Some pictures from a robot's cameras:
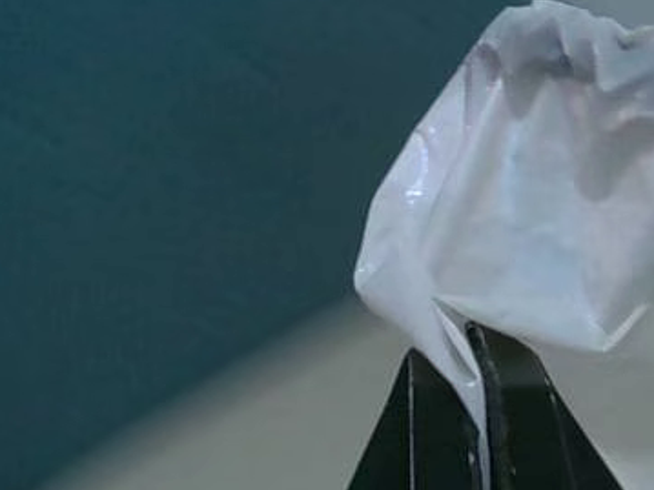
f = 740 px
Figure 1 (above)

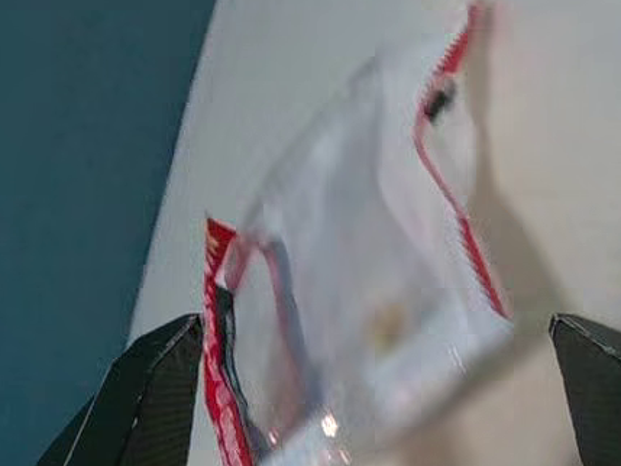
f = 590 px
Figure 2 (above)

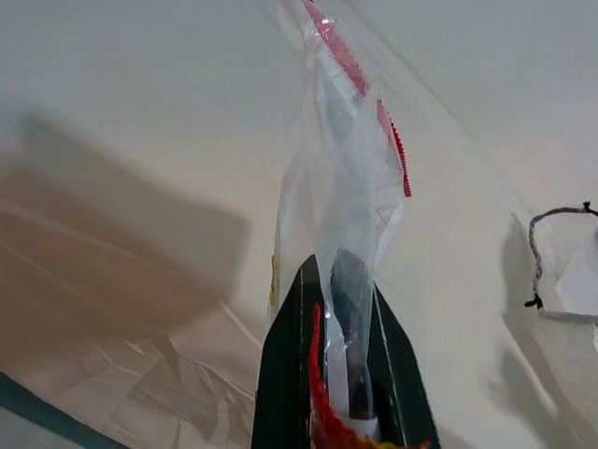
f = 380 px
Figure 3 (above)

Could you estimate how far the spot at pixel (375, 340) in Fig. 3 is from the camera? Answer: ~7.3 centimetres
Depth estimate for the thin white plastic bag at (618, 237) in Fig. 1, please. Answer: ~10.5 centimetres
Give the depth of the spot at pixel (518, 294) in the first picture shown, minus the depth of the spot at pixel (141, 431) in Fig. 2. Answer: 2.7 centimetres
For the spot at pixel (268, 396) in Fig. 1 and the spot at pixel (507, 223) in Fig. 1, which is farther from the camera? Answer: the spot at pixel (268, 396) in Fig. 1
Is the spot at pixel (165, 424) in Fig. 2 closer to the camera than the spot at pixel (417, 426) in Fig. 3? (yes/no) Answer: no
